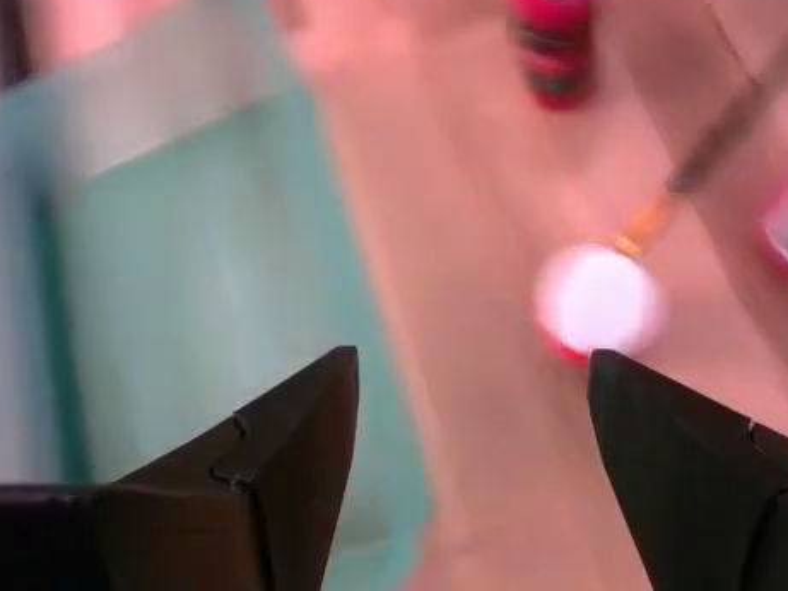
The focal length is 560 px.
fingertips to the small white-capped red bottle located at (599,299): 4.6 cm
